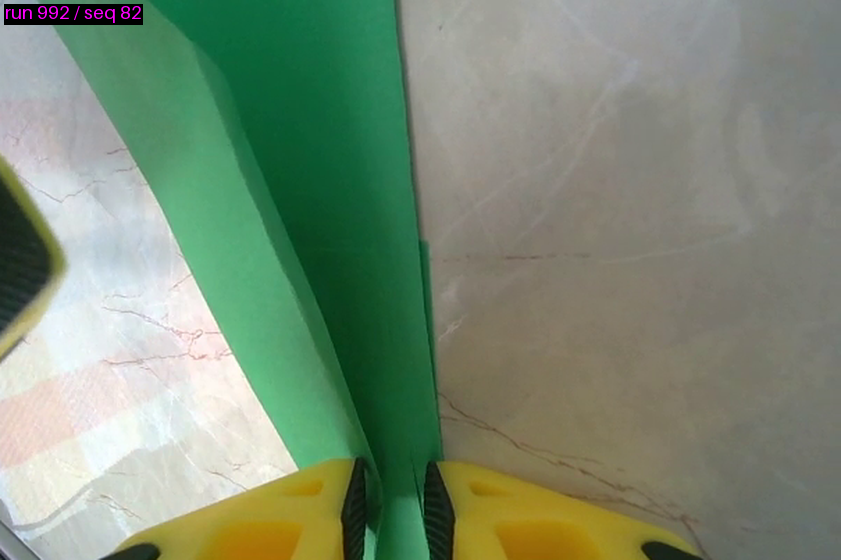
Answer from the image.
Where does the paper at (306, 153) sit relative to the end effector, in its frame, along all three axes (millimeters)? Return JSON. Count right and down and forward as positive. {"right_mm": -15, "down_mm": -52, "forward_mm": 19}
